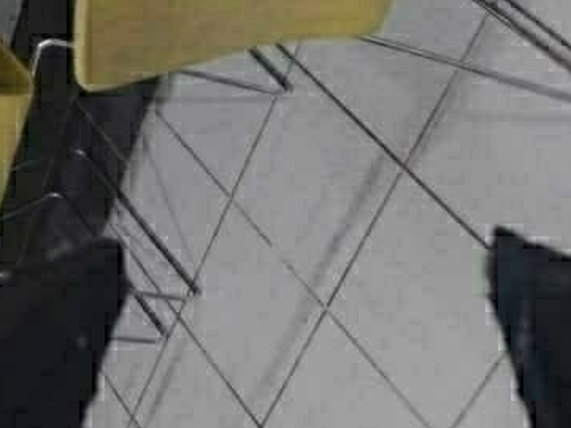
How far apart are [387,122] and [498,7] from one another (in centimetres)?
25.8

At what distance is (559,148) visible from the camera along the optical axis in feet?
4.287

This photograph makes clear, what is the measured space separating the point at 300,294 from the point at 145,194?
438mm

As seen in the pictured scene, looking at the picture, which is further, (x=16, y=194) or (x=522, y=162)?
(x=16, y=194)

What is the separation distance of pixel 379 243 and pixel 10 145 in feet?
1.838

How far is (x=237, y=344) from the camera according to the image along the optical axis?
1834 millimetres

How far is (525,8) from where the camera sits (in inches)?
51.88

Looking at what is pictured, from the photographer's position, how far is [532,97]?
1331mm

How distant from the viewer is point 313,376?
1.700 m

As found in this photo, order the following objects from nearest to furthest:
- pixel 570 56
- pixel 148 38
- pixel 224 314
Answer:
pixel 148 38, pixel 570 56, pixel 224 314

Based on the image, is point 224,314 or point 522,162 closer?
point 522,162

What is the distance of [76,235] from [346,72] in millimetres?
810

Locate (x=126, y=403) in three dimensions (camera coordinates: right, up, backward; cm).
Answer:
(-31.7, -37.9, -206.9)

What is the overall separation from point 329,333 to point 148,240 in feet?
1.596

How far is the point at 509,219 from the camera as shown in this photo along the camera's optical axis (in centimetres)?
139.1

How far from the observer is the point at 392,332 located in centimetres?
157.1

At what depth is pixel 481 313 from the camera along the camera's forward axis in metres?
1.448

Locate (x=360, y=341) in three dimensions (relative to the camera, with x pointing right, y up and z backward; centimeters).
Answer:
(11.9, -20.2, -161.6)

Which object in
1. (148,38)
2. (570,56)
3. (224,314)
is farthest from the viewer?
(224,314)

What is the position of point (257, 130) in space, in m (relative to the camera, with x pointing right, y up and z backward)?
(-0.047, 0.141, -1.744)

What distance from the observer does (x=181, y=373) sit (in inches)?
76.54

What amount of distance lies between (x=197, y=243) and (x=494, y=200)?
658mm

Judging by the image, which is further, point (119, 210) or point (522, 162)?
point (119, 210)
